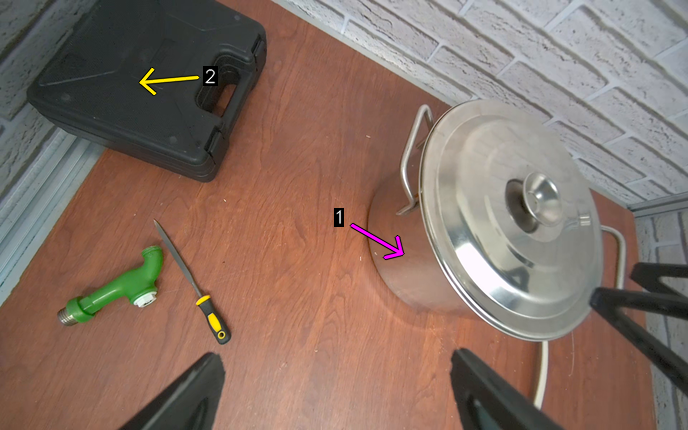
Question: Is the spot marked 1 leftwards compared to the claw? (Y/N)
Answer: N

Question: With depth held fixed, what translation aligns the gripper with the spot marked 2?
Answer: 223mm left, 96mm up

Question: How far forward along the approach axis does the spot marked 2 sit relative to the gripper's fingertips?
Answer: approximately 247mm

